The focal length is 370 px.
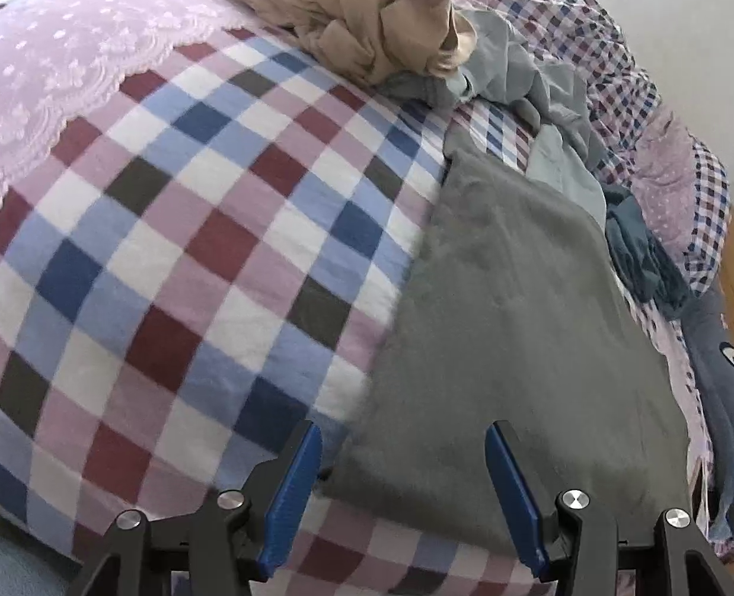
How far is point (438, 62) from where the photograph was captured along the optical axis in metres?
0.23

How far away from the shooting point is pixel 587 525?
0.184 ft

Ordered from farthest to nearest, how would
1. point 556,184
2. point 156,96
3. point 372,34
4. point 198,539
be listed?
point 556,184, point 372,34, point 156,96, point 198,539

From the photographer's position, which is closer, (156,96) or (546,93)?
(156,96)

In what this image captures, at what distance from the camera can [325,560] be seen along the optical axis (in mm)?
127

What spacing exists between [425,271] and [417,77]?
0.20 m

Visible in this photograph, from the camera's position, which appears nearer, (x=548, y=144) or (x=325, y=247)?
(x=325, y=247)

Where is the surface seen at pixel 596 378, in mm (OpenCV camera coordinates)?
(161, 54, 216)

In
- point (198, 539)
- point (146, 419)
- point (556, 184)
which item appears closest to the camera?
point (198, 539)

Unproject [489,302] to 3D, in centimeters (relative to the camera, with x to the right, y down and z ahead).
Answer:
(6.4, 0.2, 18.5)

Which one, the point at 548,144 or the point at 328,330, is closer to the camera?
the point at 328,330

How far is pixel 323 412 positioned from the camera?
138mm

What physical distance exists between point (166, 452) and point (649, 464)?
1.153 feet

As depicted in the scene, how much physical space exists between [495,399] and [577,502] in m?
0.09

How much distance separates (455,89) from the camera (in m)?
0.30

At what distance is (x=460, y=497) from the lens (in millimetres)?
128

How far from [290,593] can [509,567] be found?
125 millimetres

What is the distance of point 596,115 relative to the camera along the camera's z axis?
0.64 m

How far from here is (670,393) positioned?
0.36 meters

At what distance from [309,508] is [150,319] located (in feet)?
0.32

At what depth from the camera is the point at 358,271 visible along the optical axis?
0.17 metres

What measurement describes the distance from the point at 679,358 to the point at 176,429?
2.877 ft

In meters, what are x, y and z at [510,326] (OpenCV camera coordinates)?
(0.077, 0.015, 0.186)
